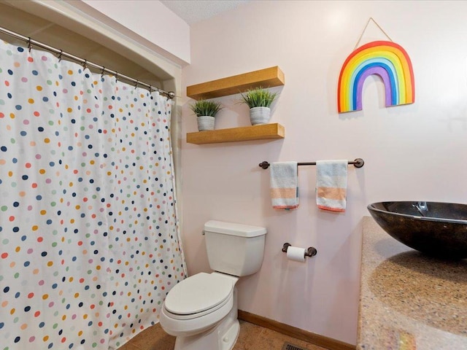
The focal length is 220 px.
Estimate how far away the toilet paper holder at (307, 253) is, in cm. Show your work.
Edge pixels: (282, 247), (317, 252)
Actual span ≈ 23.5 cm
Span in the image = sqrt((317 - 282)^2 + (252 - 247)^2) = 35 px
Depth = focal length * actual span / span in the image = 220 * 23.5 / 35 = 147.7 cm
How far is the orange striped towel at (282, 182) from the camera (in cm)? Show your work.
Edge pixels: (283, 162), (285, 209)
Actual span ≈ 32.1 cm
Span in the image = sqrt((285 - 283)^2 + (209 - 162)^2) = 47 px
Depth = focal length * actual span / span in the image = 220 * 32.1 / 47 = 150.3 cm
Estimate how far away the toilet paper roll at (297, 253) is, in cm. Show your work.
Edge pixels: (286, 253), (305, 253)
Actual span ≈ 12.6 cm
Span in the image = 305 - 286 = 19 px
Depth = focal length * actual span / span in the image = 220 * 12.6 / 19 = 145.9 cm
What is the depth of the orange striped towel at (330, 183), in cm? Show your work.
Edge pixels: (332, 160), (332, 211)
Actual span ≈ 31.5 cm
Span in the image = 211 - 160 = 51 px
Depth = focal length * actual span / span in the image = 220 * 31.5 / 51 = 135.9 cm
